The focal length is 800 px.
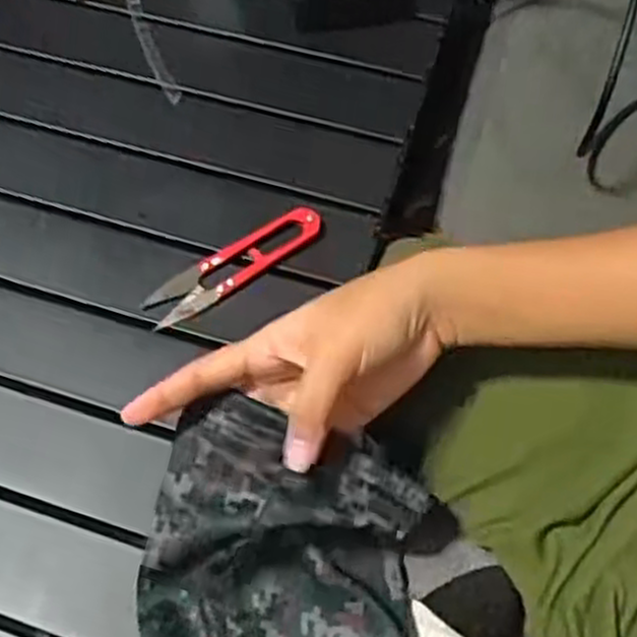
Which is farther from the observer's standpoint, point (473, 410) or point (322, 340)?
point (473, 410)

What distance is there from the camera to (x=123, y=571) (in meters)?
0.416

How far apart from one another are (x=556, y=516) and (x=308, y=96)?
1.022 ft

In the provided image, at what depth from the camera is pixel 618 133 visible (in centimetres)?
61.0

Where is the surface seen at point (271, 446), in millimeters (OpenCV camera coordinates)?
(-23, 63, 397)

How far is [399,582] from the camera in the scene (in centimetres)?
43.5

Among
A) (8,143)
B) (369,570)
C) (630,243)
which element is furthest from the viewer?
(8,143)

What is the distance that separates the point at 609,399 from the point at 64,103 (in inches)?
15.62

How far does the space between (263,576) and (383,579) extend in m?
0.067

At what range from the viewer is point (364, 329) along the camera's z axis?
0.385 meters

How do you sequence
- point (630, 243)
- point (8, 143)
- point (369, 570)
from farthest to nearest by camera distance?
point (8, 143) > point (369, 570) > point (630, 243)

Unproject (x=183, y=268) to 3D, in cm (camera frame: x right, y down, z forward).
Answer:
(-8.3, -3.1, 48.9)

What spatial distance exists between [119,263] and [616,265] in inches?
11.11

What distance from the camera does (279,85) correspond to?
0.553m

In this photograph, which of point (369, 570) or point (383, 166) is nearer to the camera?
point (369, 570)

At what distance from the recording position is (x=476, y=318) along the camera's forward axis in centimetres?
39.6

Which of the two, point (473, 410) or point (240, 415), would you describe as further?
point (473, 410)

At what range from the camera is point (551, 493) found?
431 mm

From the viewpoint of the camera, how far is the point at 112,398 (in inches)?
17.75

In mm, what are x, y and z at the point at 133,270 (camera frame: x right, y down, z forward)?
(-114, -30, 488)

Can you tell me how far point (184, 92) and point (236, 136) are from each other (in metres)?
0.055

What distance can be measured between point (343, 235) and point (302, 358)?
5.55 inches

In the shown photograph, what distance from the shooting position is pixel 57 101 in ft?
1.790
